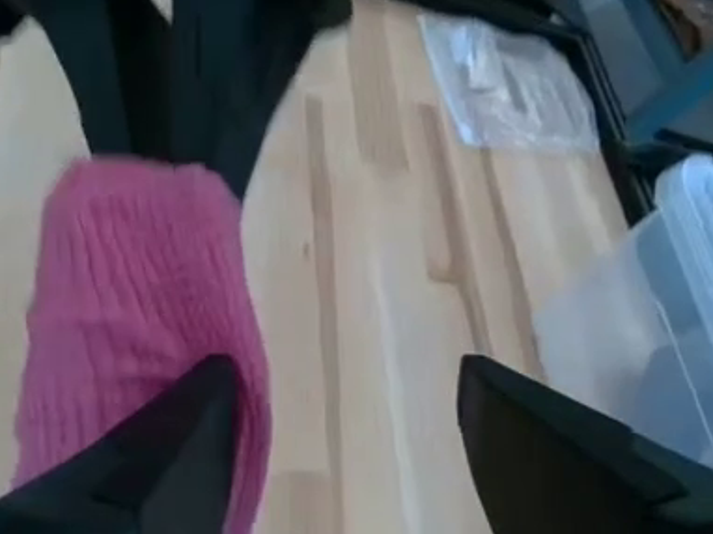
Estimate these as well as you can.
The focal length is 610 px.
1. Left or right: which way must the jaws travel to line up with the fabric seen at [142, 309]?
Left.
